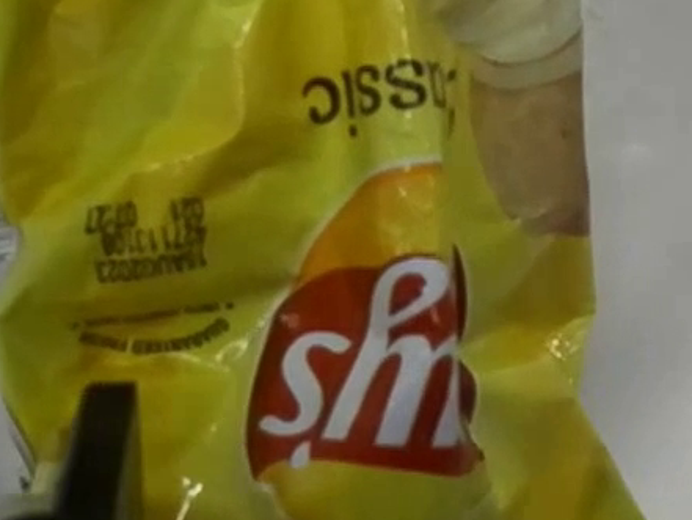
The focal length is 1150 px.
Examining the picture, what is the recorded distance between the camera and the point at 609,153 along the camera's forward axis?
0.26 m

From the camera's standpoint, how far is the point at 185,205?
0.538 feet

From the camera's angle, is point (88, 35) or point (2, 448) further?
point (2, 448)

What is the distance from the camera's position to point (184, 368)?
165 mm

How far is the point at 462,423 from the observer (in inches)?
6.71

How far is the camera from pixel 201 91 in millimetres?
164

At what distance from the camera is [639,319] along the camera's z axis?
277 mm

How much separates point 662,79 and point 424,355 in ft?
0.38

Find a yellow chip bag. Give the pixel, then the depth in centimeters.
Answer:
(223,101), 16.3 centimeters

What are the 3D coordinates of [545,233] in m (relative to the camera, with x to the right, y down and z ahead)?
(0.031, -0.004, 0.189)

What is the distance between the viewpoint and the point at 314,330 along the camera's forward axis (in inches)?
6.49

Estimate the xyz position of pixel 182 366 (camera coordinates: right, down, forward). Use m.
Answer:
(-0.024, 0.016, 0.165)

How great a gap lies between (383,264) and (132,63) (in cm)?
4.7

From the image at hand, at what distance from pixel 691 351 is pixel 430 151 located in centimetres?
14.4

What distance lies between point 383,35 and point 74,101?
46 millimetres

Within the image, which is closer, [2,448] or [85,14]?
[85,14]

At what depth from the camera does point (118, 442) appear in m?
0.14
